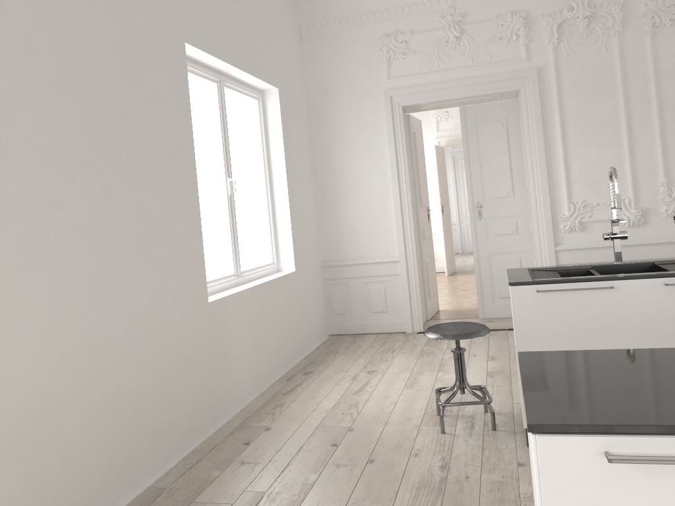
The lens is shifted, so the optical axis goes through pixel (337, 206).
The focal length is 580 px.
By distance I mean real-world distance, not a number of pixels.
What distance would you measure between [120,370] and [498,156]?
4.76 m

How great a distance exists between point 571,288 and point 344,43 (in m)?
4.16

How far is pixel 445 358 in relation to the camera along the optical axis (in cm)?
504

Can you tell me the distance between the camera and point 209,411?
3802 mm

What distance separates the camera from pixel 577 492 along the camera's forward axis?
114 cm

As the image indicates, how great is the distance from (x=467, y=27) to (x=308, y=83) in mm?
1787

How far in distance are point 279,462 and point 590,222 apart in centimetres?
397

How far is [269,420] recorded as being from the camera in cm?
392

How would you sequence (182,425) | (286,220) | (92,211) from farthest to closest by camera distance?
(286,220) > (182,425) > (92,211)

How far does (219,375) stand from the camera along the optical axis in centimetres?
399

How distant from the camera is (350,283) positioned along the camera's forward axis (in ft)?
20.9

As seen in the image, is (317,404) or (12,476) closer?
(12,476)

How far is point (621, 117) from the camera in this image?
18.5 ft

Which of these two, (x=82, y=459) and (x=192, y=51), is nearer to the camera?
(x=82, y=459)

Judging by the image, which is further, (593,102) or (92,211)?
(593,102)

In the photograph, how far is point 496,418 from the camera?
356 centimetres

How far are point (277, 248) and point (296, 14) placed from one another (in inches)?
104

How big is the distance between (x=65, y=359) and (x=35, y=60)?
1350mm

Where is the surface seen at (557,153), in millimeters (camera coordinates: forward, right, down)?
(5806, 2197, -524)

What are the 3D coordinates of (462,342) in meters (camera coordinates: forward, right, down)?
(5.57, 1.19, 1.30)

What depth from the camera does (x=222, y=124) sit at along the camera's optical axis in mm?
4779

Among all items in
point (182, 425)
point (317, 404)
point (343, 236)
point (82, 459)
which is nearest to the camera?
point (82, 459)

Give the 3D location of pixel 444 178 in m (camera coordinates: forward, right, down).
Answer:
(11.00, 2.02, -0.53)
